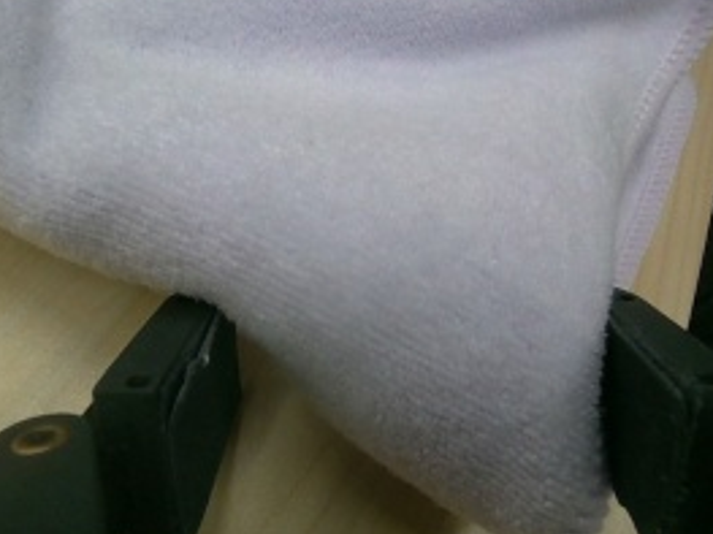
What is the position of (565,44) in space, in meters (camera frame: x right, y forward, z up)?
(0.042, 0.122, 0.045)

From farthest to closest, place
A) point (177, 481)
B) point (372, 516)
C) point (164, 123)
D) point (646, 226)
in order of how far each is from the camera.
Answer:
point (646, 226) > point (372, 516) > point (164, 123) > point (177, 481)

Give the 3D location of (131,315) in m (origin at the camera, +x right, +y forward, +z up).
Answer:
(-0.039, 0.100, -0.008)

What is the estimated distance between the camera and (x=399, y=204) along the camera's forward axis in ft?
0.28

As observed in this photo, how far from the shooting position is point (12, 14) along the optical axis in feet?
0.30

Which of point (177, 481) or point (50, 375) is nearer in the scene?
point (177, 481)

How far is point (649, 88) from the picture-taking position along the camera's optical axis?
0.437 ft

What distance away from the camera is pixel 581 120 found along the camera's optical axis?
101 mm

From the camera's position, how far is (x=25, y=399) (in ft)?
0.32

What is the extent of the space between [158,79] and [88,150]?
0.058ft

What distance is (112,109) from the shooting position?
0.09m

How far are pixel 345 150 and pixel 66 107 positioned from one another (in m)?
0.04

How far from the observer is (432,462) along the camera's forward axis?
81 mm

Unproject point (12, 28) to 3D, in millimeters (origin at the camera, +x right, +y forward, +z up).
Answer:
(-53, 90, 37)

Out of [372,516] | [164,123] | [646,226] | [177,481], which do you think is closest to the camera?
[177,481]

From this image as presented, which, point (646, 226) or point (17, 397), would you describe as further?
point (646, 226)

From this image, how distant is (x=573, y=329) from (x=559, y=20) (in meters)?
0.07

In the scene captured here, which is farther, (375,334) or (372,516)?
(372,516)

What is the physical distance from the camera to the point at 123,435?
6.5 cm

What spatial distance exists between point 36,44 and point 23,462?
6.7 cm

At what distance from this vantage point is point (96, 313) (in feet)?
0.35

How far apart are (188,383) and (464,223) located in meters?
0.04
